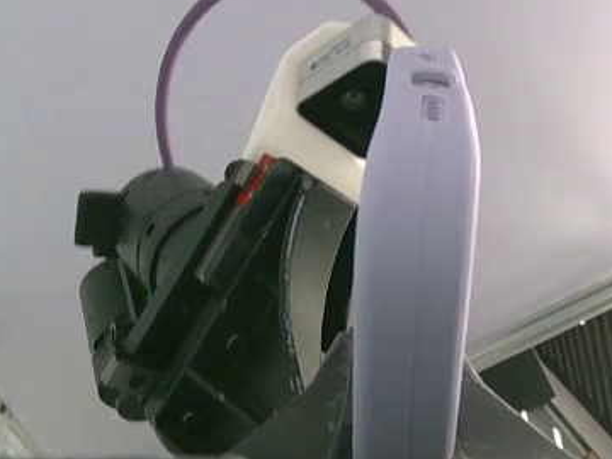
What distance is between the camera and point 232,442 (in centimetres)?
21.4

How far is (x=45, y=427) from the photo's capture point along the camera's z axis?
854 millimetres

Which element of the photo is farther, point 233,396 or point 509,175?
point 509,175

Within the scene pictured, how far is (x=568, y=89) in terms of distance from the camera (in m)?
0.83

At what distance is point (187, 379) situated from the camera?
221mm

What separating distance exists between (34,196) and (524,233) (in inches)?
23.88

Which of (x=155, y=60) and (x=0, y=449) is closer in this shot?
(x=155, y=60)

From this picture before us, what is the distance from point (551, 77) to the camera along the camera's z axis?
0.82 m

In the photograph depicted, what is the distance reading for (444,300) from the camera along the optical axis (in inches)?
2.90

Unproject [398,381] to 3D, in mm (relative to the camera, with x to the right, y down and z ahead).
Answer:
(11, 18, 76)

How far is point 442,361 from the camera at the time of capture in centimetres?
7.5

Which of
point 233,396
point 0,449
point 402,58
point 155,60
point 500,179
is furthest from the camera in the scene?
point 500,179

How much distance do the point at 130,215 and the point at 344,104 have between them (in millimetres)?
118

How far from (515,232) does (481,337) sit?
0.549ft

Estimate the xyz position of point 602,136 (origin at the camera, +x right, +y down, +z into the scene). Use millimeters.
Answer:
(407, -129, 870)

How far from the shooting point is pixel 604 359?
3887mm

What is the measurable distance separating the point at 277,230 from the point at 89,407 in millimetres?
716

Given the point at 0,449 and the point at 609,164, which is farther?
the point at 609,164

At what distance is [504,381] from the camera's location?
39.02 inches

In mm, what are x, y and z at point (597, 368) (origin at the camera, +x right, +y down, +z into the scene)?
(1834, 872, 3935)

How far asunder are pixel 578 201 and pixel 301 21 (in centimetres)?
45.9

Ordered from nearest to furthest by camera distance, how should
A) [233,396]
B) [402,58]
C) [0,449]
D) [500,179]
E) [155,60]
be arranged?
[402,58]
[233,396]
[155,60]
[0,449]
[500,179]

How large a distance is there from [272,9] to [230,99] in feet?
0.35
